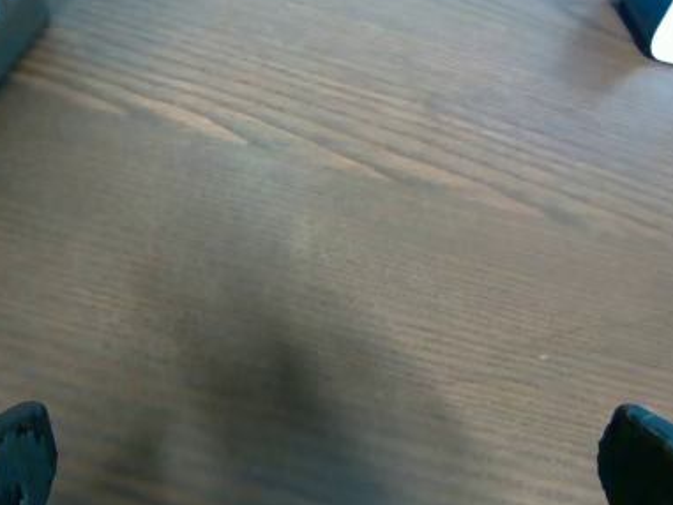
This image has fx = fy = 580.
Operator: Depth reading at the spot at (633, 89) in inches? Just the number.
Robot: 15.6
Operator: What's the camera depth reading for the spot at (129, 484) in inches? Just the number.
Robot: 7.2
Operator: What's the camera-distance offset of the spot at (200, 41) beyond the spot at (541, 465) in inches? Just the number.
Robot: 3.9
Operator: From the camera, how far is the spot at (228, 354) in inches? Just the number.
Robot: 8.5
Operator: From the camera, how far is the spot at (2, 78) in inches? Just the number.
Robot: 10.5
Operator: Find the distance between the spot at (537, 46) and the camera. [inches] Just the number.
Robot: 15.8
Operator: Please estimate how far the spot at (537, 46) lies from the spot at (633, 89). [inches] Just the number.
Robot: 2.8
